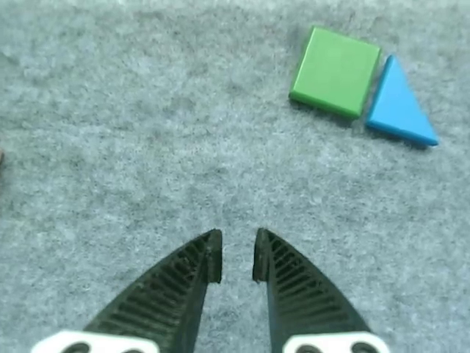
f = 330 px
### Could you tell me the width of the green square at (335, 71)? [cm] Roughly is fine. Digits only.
3

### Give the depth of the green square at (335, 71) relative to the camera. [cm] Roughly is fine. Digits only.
16

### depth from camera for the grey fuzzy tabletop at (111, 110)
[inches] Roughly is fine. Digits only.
7

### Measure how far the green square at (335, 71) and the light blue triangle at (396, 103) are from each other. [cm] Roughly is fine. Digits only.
3

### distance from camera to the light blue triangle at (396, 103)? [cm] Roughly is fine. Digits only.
16

